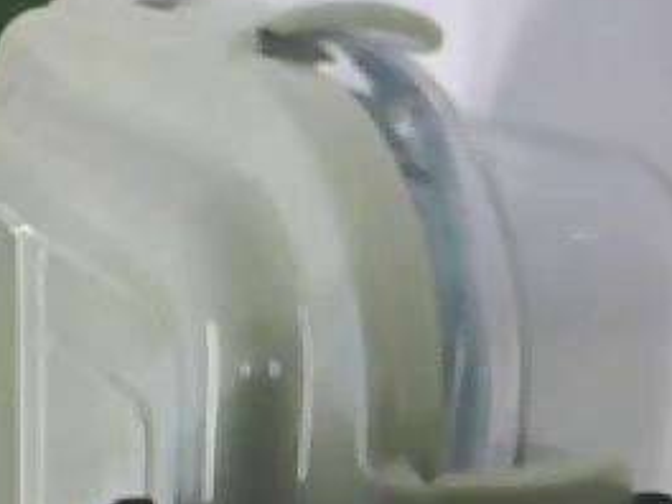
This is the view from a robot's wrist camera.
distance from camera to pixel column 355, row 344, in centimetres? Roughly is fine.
Roughly 9 cm.
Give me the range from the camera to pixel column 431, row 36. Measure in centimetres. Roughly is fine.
19 cm or so.
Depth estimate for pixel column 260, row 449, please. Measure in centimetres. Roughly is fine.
It's 10 cm away.
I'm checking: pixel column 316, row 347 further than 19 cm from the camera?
no
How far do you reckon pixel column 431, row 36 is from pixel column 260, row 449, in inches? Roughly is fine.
Roughly 4 in in a straight line.
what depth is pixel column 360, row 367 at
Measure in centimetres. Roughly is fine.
The depth is 9 cm.
